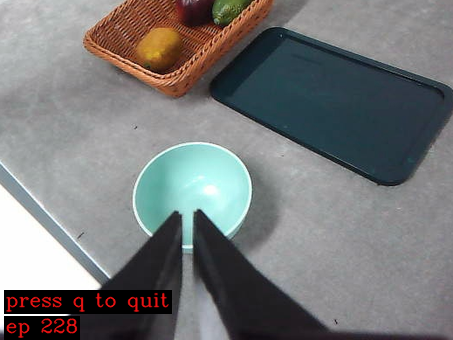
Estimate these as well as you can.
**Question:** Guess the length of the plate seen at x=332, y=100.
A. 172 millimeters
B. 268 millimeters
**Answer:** B

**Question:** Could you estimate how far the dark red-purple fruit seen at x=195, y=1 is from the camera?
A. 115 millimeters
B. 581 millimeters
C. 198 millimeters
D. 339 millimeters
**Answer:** B

